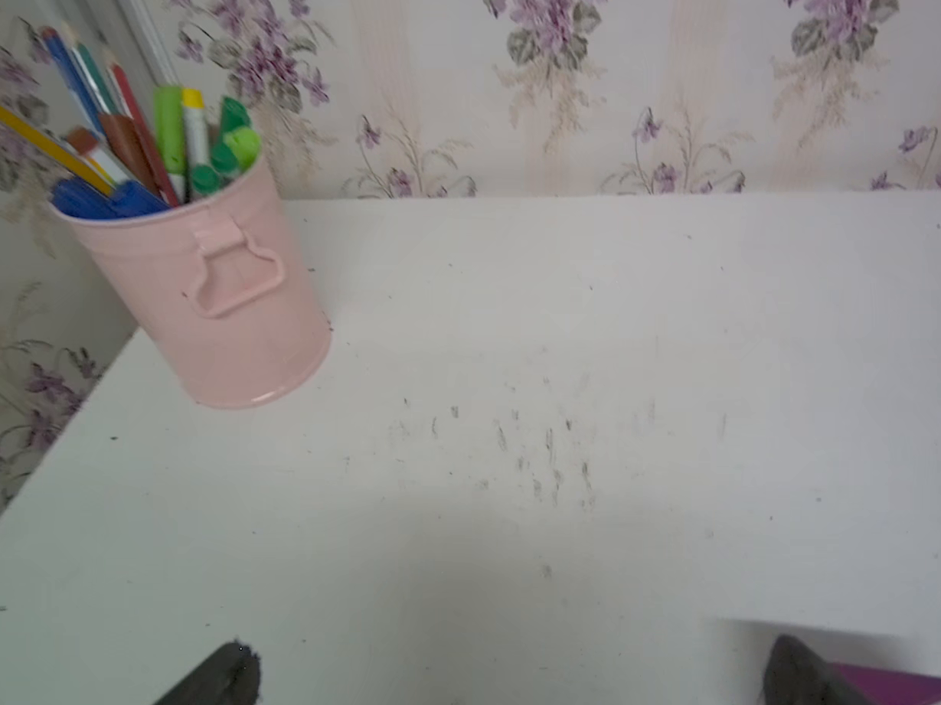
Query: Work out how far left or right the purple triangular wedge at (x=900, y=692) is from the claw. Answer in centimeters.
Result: right: 12.8cm
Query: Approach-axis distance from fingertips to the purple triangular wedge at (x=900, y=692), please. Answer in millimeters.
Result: about 45mm
